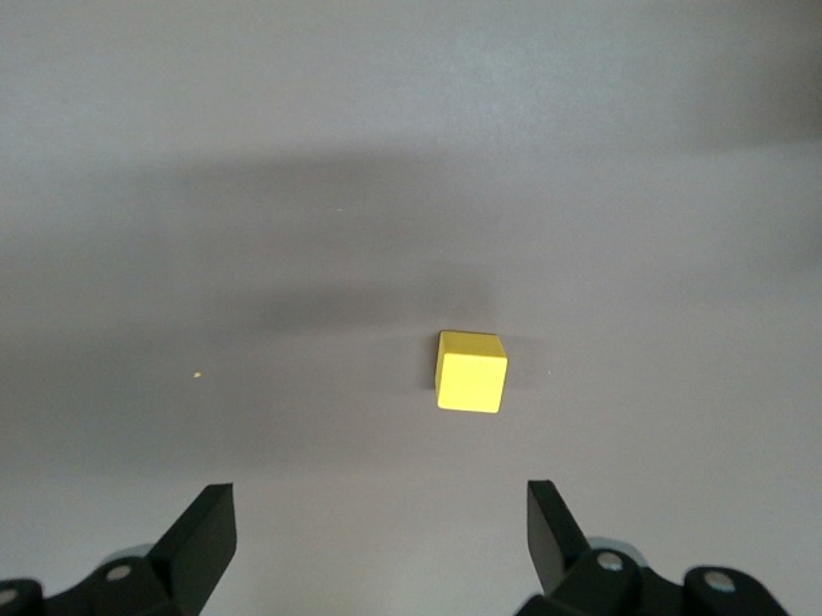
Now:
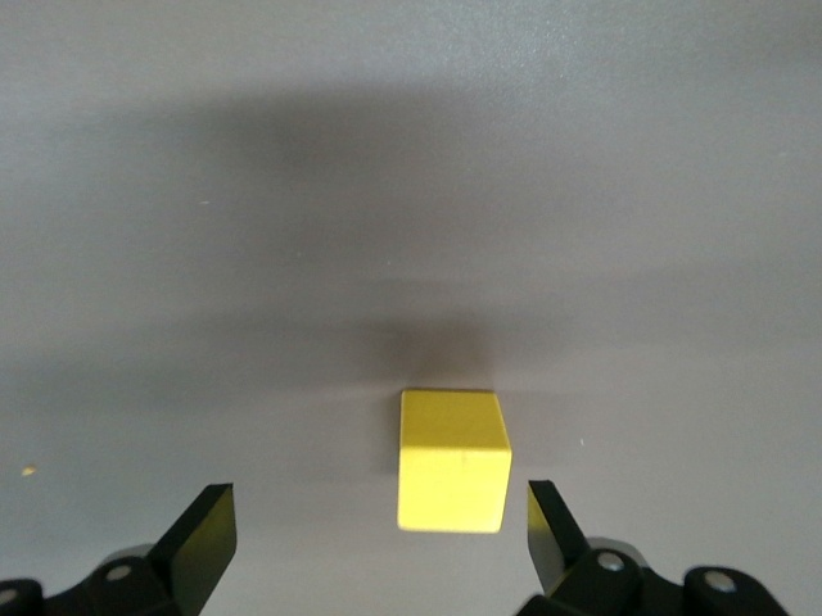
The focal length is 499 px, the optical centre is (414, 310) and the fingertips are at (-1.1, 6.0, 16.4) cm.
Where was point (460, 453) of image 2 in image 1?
[478, 358]
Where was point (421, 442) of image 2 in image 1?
[454, 351]
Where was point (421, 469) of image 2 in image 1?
[454, 367]
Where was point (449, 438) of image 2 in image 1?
[471, 351]
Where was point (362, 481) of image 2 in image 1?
[411, 393]
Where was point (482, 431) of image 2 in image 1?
[490, 350]
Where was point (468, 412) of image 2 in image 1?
[481, 343]
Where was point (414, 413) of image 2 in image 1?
[449, 340]
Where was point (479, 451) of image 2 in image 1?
[489, 357]
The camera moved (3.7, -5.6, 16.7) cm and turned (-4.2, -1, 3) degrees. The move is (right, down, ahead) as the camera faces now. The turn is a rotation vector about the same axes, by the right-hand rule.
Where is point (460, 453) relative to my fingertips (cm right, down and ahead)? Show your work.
Match in image 1: (478, 358)
Lens distortion: small
Without the rotation = (478, 358) rotated by (4.2, 1, -3) degrees = (488, 318)
Disparity in y = 318 - 453 = -135 px
Pixels from centre = 318 - 310 = 8 px
Depth = (focal length * move down - pixels from centre * move ahead) / disparity = (499 * (-5.6) - 8 * 16.7) / (-135) = (-2794.4 - 133.6) / (-135) = -2928 / (-135) = 21.7 cm
Right of the camera = (x - centre x) * depth / focal length = (460 - 414) * 21.7 / 499 = 2.0 cm
Down from the camera = (y - centre y) * depth / focal length = (453 - 310) * 21.7 / 499 = 6.2 cm
From the fingertips = (right, down, depth) - fingertips = (2.0, 6.2, 21.7) - (-1.1, 6.0, 16.4) = (3.1, 0.2, 5.3) cm
Between the fingers? no
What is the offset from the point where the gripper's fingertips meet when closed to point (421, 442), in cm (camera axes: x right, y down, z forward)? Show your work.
Match in image 1: (454, 351)
Lens distortion: small
Without the rotation = (454, 351) rotated by (4.2, 1, -3) degrees = (464, 312)
Disparity in y = 312 - 442 = -130 px
Pixels from centre = 312 - 310 = 2 px
Depth = (focal length * move down - pixels from centre * move ahead) / disparity = (499 * (-5.6) - 2 * 16.7) / (-130) = (-2794.4 - 33.4) / (-130) = -2827.8 / (-130) = 21.8 cm
Right of the camera = (x - centre x) * depth / focal length = (421 - 414) * 21.8 / 499 = 0.3 cm
Down from the camera = (y - centre y) * depth / focal length = (442 - 310) * 21.8 / 499 = 5.8 cm
From the fingertips = (right, down, depth) - fingertips = (0.3, 5.8, 21.8) - (-1.1, 6.0, 16.4) = (1.4, -0.2, 5.4) cm
Between the fingers? no
